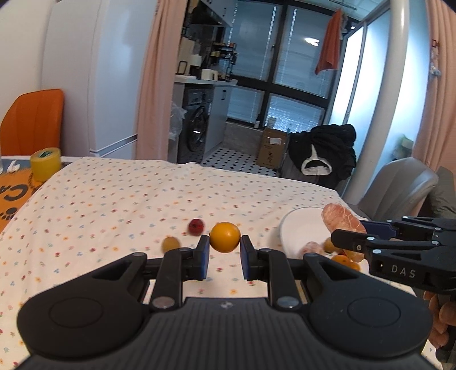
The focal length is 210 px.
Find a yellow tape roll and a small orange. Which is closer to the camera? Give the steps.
Yellow tape roll: at (45, 162), depth ≈ 32.3 cm
Small orange: at (225, 234), depth ≈ 15.2 cm
Comparison: 15.2 < 32.3
Answer: small orange
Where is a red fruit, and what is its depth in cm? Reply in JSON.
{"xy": [195, 225], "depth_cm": 30.5}
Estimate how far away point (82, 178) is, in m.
0.367
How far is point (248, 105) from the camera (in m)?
2.661
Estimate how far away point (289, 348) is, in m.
0.040
